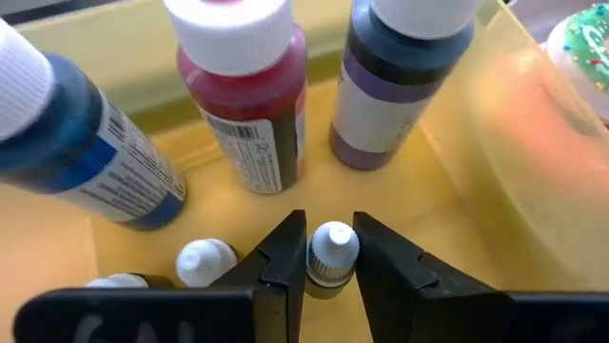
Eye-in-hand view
how should the end effector move to reach the yellow tray near column 495, row 162, relative to itself
Measure in inches.
2.6 inches right, 0.7 inches up and 0.9 inches forward to get there.

whats the distance to the small food coloring bottle near column 332, row 256 from the gripper fingers
Measure in inches.
Around 0.9 inches, I'd say.

